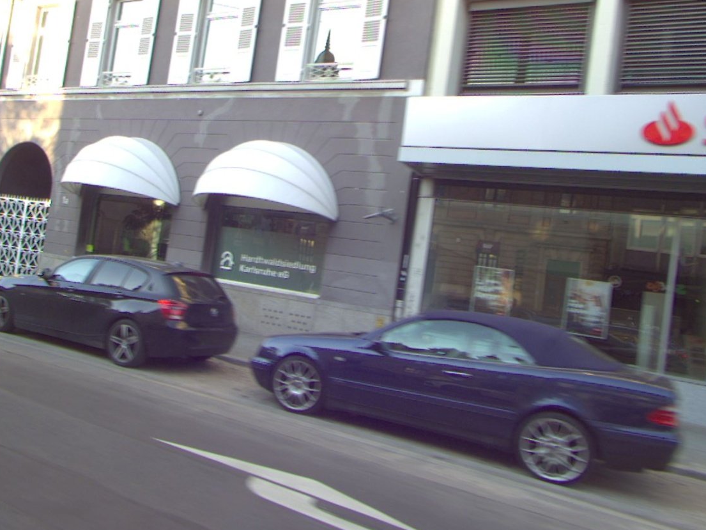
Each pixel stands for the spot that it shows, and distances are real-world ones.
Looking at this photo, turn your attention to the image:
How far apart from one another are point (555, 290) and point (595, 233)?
1493 millimetres

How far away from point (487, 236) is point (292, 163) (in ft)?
18.3

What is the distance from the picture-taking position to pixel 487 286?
37.5 feet

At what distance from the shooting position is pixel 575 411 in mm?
5941

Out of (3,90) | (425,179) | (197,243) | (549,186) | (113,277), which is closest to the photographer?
(113,277)

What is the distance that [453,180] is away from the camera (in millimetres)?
11410

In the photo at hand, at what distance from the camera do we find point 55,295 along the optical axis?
858cm

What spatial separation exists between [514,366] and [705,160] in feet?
13.2

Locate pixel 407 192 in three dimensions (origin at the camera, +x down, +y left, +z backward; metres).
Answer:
(-1.29, -0.98, -11.80)

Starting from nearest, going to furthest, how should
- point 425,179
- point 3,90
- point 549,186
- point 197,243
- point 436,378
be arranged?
point 436,378
point 549,186
point 425,179
point 197,243
point 3,90

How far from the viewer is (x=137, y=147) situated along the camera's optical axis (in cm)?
1370

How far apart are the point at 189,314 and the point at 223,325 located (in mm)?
701

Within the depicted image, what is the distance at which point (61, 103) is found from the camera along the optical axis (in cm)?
1572

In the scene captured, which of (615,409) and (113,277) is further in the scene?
(113,277)

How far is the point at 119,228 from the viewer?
15.8 metres

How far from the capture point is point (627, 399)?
585 cm

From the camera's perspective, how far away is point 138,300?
8034 mm

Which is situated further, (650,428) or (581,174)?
(581,174)

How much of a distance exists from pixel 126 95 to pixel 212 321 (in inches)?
342

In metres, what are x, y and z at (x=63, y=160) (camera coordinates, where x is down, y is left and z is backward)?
(-2.59, 7.45, -15.49)

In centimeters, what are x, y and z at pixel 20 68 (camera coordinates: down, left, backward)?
(-519, 916, -1640)

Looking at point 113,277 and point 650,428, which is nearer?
point 650,428

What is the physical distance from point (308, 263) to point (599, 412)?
770 centimetres
